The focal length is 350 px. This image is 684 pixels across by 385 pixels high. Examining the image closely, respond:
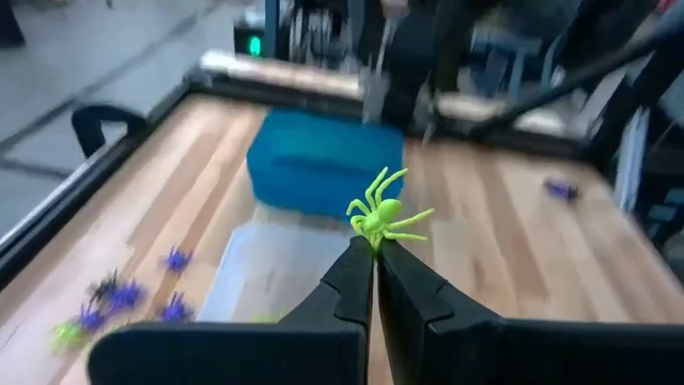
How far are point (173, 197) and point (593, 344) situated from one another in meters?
0.45

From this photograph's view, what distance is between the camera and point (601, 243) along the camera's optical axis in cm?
47.1

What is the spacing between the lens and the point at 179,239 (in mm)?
376

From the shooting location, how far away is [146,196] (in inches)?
16.34

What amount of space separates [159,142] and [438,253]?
0.41m

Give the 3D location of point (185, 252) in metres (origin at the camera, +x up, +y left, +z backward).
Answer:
(-0.061, 0.168, -0.364)

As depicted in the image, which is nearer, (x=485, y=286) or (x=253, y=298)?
(x=253, y=298)

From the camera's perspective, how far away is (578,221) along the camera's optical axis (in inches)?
19.67

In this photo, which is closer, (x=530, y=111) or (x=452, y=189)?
(x=452, y=189)

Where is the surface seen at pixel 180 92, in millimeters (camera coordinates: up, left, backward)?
(173, 276, -578)

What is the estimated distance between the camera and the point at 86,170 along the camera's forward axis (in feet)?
1.35

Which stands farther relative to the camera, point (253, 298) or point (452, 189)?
point (452, 189)

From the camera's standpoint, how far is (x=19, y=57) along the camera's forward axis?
2.36 metres

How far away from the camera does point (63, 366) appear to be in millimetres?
269

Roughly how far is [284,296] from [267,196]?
0.13 m

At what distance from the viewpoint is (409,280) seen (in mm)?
74

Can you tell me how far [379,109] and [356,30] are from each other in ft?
1.39
